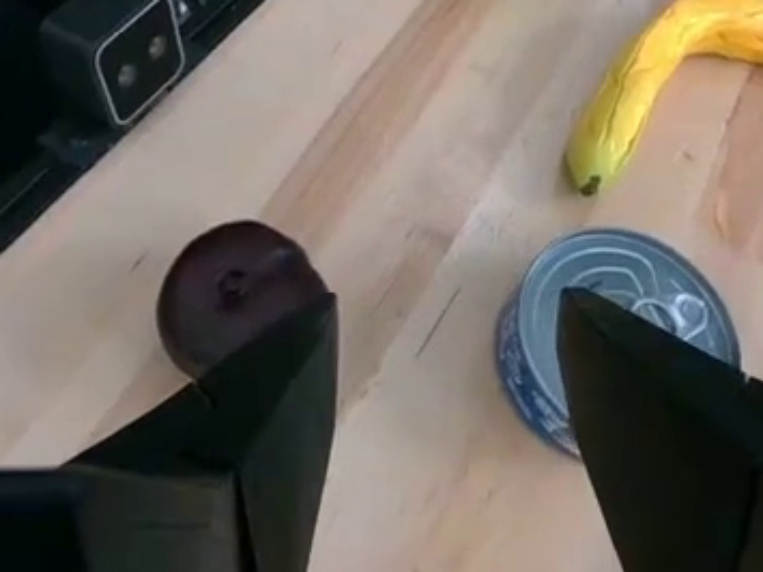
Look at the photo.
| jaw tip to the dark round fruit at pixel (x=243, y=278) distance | 12.4 cm |
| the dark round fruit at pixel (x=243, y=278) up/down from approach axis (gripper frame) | 4.1 cm down |
